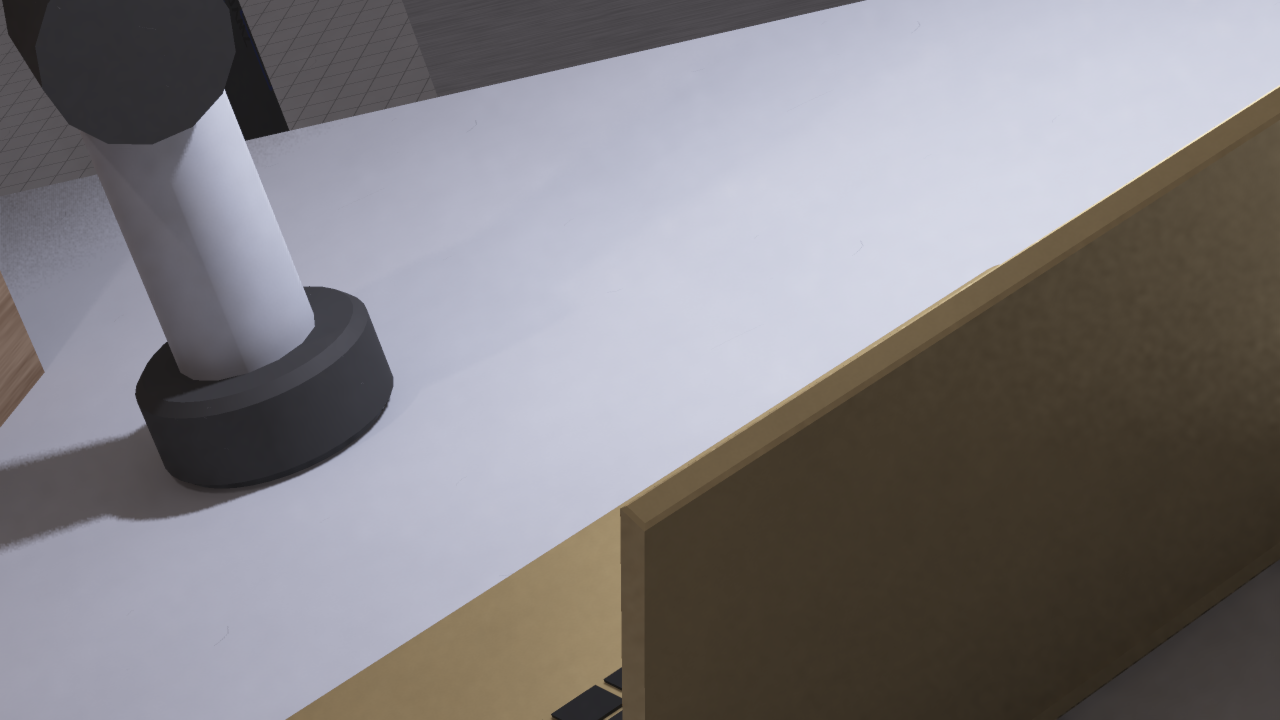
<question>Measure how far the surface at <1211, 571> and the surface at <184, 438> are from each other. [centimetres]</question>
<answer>The distance is about 40.7 cm.</answer>
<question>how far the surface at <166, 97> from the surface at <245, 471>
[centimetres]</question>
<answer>Best guess: 13.5 cm.</answer>
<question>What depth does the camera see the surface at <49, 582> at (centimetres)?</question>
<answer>122.5 cm from the camera.</answer>
